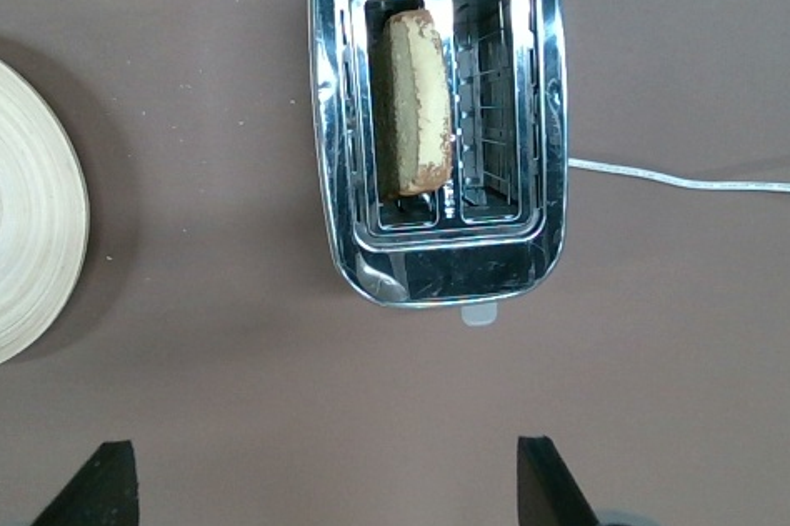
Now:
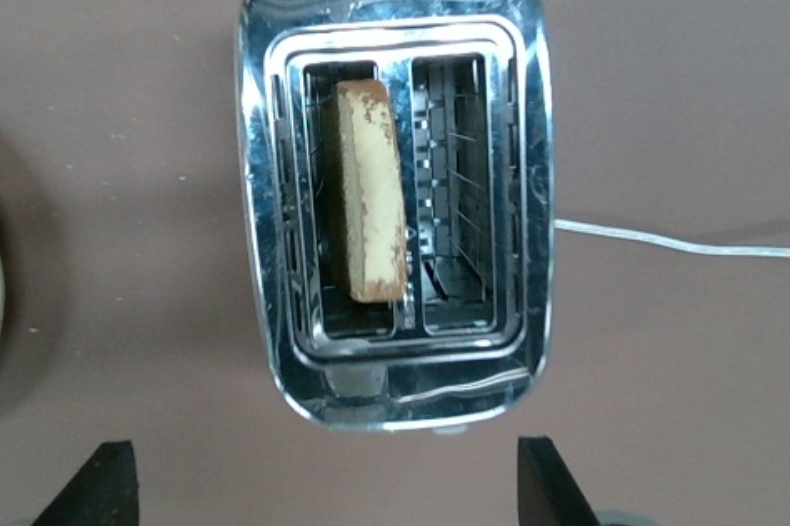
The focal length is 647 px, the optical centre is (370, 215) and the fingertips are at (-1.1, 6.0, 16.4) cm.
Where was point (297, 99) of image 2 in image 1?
[359, 29]
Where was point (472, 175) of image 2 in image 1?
[496, 101]
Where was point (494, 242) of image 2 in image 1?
[518, 146]
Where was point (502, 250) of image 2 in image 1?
[525, 153]
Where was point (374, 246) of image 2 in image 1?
[426, 134]
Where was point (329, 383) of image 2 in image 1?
[383, 264]
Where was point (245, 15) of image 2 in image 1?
out of view
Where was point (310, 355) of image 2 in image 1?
[368, 241]
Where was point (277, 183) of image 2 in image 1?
[342, 98]
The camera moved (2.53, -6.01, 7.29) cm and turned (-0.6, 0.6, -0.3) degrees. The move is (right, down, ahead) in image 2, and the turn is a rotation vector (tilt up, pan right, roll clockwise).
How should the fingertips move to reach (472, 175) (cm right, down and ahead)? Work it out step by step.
Match in image 1: (496, 101)
Lens distortion: small
Corrected for the turn = (496, 101) rotated by (0.6, -0.6, 0.3) degrees = (490, 95)
Disparity in y = 95 - 175 = -80 px
Pixels from centre = 95 - 215 = -120 px
Depth = (focal length × move down - pixels from centre × move ahead) / disparity = (647 × (-6.01) - (-120) × 7.29) / (-80) = (-3888.47 - (-874.8)) / (-80) = -3013.67 / (-80) = 37.7 cm
Right of the camera = (x - centre x) × depth / focal length = (472 - 370) × 37.7 / 647 = 5.9 cm
Down from the camera = (y - centre y) × depth / focal length = (175 - 215) × 37.7 / 647 = -2.3 cm
Offset = (right, down, depth) - fingertips = (5.9, -2.3, 37.7) - (-1.1, 6.0, 16.4) = (7.0, -8.3, 21.3) cm
Would the fingertips close on that exact spot? no
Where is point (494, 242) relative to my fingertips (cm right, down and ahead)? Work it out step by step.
Match in image 1: (518, 146)
Lens distortion: small
Corrected for the turn = (518, 146) rotated by (0.6, -0.6, 0.3) degrees = (511, 140)
Disparity in y = 140 - 242 = -102 px
Pixels from centre = 140 - 215 = -75 px
Depth = (focal length × move down - pixels from centre × move ahead) / disparity = (647 × (-6.01) - (-75) × 7.29) / (-102) = (-3888.47 - (-546.75)) / (-102) = -3341.72 / (-102) = 32.8 cm
Right of the camera = (x - centre x) × depth / focal length = (494 - 370) × 32.8 / 647 = 6.3 cm
Down from the camera = (y - centre y) × depth / focal length = (242 - 215) × 32.8 / 647 = 1.4 cm
Offset = (right, down, depth) - fingertips = (6.3, 1.4, 32.8) - (-1.1, 6.0, 16.4) = (7.4, -4.6, 16.4) cm
Would the fingertips close on that exact spot? no
